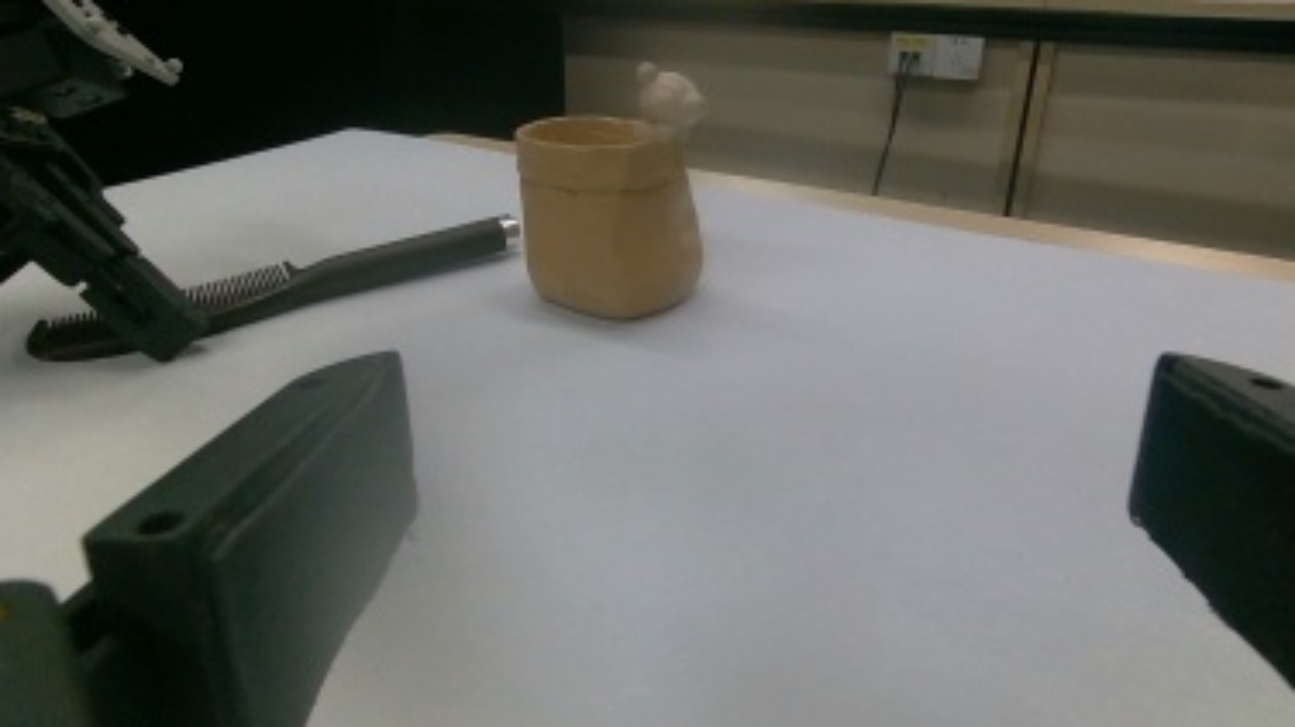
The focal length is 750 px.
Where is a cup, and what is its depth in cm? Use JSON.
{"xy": [614, 239], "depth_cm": 32.1}
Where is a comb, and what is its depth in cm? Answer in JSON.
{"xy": [239, 301], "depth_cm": 33.9}
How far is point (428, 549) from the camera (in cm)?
21.4
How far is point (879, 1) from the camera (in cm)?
139.8
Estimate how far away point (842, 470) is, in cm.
24.4
